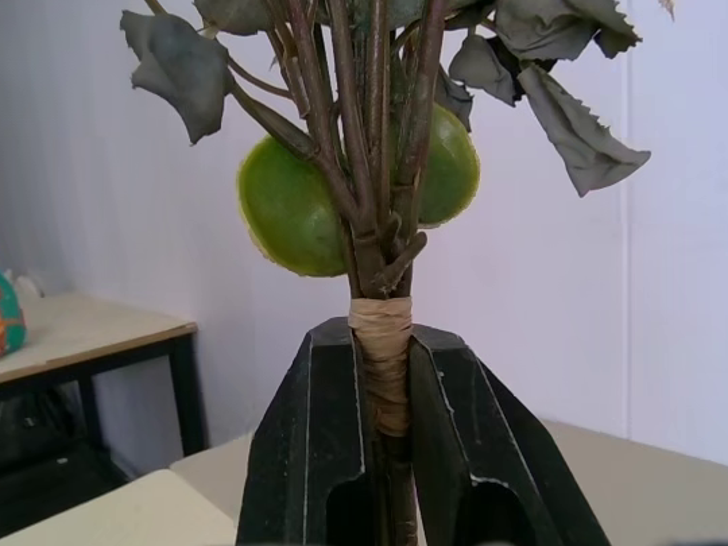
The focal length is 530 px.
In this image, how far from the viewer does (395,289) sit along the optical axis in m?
0.09

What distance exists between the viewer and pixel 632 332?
23.03 inches

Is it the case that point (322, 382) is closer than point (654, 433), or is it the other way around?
point (322, 382)

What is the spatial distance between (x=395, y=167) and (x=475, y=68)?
0.04 m

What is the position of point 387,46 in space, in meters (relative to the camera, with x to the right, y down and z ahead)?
(0.004, -0.035, 0.083)

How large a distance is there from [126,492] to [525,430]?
2.220ft

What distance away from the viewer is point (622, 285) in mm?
585

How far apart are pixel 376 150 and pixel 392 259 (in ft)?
0.06

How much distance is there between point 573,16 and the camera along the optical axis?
0.10 metres

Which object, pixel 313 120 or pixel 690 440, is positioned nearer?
pixel 313 120

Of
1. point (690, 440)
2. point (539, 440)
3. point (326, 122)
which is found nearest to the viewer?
point (539, 440)

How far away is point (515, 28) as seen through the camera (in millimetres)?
103

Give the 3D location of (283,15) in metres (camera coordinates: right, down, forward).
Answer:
(-0.013, -0.042, 0.086)

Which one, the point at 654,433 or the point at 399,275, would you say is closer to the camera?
the point at 399,275

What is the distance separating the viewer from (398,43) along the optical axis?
8.7cm

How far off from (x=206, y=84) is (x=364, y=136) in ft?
0.09

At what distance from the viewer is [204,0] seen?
0.296 ft

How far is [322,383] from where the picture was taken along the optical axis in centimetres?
7.1

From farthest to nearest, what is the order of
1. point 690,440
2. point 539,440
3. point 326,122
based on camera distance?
point 690,440 > point 326,122 > point 539,440

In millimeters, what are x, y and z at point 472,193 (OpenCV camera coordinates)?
(20, -15, 102)

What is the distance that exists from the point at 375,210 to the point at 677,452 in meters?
0.62

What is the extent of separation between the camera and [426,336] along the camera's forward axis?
86 millimetres
